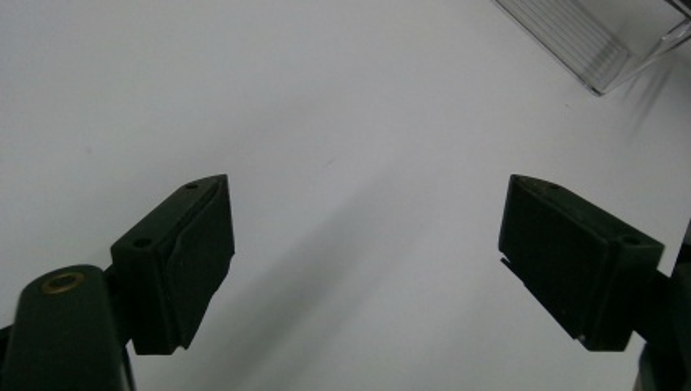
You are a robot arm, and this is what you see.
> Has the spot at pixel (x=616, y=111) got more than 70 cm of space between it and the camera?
nope
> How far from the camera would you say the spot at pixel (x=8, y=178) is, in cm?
Relative to the camera, the spot at pixel (x=8, y=178) sits at a depth of 14.2 cm.
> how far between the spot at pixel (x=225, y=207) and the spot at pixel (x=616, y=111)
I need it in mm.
The distance separating the spot at pixel (x=225, y=207) and the spot at pixel (x=616, y=111) is roughly 326 mm.
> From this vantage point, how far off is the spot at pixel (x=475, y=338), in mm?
From where the picture was taken, the spot at pixel (x=475, y=338) is about 174 mm away.
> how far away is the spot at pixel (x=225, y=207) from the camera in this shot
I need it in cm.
The spot at pixel (x=225, y=207) sits 9.5 cm from the camera.
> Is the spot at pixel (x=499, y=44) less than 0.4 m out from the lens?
yep
